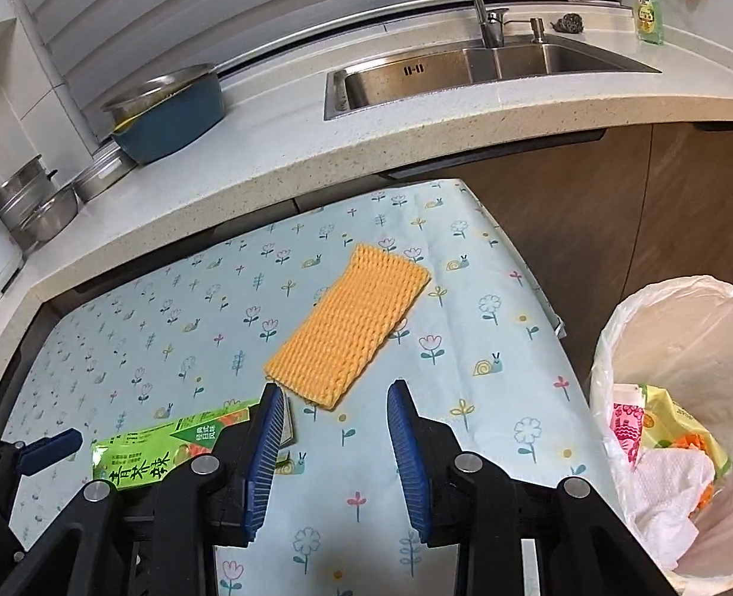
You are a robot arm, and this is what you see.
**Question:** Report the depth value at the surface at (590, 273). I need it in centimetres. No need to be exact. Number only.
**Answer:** 54

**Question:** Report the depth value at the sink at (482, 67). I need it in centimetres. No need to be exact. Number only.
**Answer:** 69

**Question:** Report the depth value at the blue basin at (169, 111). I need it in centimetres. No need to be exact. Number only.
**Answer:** 57

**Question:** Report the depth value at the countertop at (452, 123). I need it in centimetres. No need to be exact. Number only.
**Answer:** 35

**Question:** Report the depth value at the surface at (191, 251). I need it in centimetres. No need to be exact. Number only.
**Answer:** 44

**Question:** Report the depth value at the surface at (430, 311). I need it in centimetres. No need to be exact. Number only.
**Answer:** 26

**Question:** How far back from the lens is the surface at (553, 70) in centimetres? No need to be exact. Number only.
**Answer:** 65

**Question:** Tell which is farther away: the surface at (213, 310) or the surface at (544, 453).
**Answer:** surface at (213, 310)

